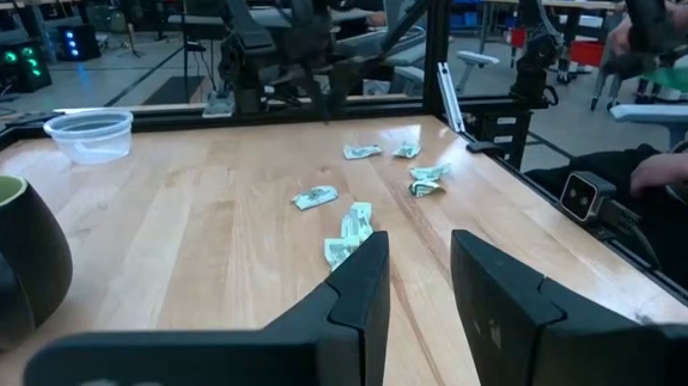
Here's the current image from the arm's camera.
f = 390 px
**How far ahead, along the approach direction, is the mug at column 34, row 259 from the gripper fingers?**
0.125 metres or so.

